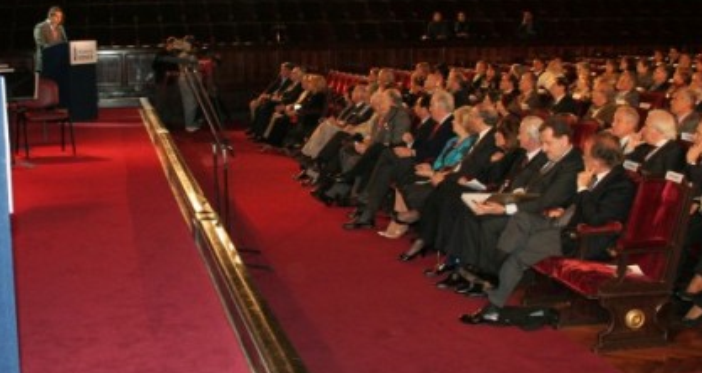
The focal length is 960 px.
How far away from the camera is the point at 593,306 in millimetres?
4963

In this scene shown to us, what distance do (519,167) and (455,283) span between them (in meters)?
0.96

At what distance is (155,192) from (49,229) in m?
1.19

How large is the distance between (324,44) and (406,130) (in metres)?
7.72

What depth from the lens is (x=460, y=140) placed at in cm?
672

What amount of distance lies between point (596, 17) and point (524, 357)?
45.8ft

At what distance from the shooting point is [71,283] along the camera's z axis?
13.7 ft

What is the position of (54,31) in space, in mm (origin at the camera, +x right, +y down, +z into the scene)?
(-3107, -1633, 9859)

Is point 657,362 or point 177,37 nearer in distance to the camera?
point 657,362

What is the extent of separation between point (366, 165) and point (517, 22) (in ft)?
33.1

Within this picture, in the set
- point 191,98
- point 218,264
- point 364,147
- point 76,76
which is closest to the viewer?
point 218,264

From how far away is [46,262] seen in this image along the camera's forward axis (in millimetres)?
4504

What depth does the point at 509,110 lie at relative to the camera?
24.9ft

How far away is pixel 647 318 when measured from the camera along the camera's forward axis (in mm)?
4594

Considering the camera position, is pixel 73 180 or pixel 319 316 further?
pixel 73 180

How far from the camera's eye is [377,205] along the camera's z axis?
7.15m

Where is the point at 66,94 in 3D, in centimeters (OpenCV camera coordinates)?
(-312, -101, 1034)

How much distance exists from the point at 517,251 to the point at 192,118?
8671 millimetres

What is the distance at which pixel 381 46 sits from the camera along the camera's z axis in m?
15.4

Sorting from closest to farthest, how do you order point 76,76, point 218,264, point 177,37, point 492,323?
point 218,264
point 492,323
point 76,76
point 177,37

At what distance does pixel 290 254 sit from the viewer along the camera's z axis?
6341 millimetres

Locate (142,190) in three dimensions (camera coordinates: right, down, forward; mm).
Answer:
(-1410, 29, 6416)

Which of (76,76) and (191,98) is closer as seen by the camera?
(76,76)
